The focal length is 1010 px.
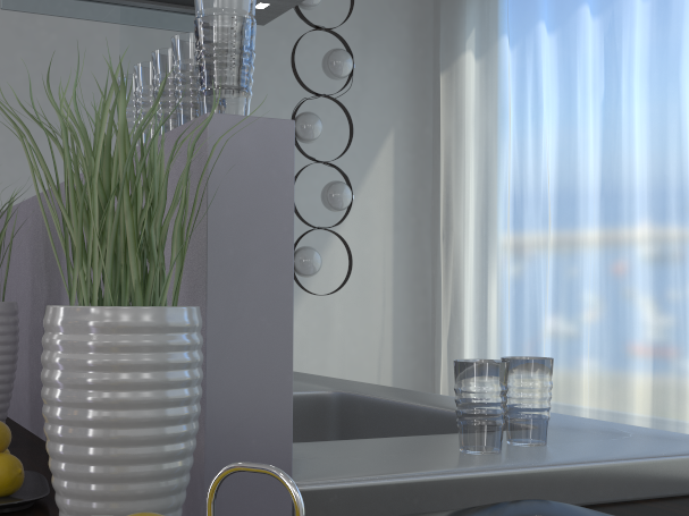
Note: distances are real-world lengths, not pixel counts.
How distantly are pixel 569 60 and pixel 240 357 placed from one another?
431 centimetres

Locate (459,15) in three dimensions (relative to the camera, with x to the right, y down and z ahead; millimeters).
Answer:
(660, -1405, 5921)

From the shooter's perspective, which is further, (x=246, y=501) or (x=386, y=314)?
(x=386, y=314)

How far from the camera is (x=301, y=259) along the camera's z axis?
5015 mm

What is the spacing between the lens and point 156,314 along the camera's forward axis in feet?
2.87

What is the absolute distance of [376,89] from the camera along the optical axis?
6.07 m

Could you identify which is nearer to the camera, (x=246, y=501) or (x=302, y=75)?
(x=246, y=501)

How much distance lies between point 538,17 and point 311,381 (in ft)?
11.3

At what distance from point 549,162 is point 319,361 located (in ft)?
5.73

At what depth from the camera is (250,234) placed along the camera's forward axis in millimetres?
1057

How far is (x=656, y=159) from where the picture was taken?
449 centimetres

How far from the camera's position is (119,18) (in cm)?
315

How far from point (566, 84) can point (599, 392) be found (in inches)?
59.7

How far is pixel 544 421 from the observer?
1.37 meters

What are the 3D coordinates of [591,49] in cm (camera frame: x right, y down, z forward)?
(117, -98, 486)

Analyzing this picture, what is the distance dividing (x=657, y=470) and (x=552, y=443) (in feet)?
0.48

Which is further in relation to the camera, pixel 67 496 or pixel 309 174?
pixel 309 174

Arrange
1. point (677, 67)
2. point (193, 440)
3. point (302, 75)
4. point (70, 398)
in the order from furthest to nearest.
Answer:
1. point (302, 75)
2. point (677, 67)
3. point (193, 440)
4. point (70, 398)

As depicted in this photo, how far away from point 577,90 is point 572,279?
36.5 inches

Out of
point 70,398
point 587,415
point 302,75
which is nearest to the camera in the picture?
point 70,398

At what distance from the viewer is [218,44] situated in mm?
1108

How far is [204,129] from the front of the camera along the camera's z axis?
1.05m

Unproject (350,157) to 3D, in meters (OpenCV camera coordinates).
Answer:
(0.03, -0.60, 5.97)
